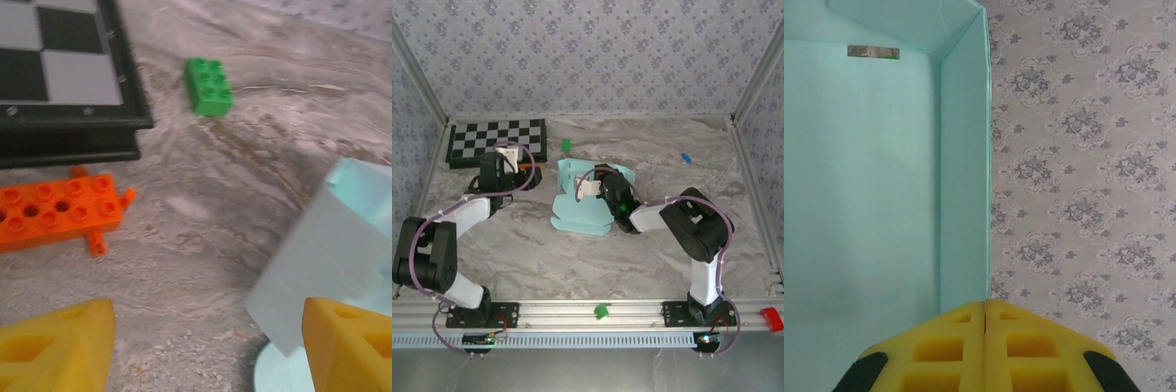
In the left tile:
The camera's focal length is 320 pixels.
in-hand camera vertical offset from the gripper's centerline to the green brick @ <209, 86>: Up by 3.9 cm
lateral correction for the orange brick plate @ <29, 212>: Left
jaw tips to the orange brick plate @ <29, 212> forward along the gripper's pointing direction: 8.8 cm
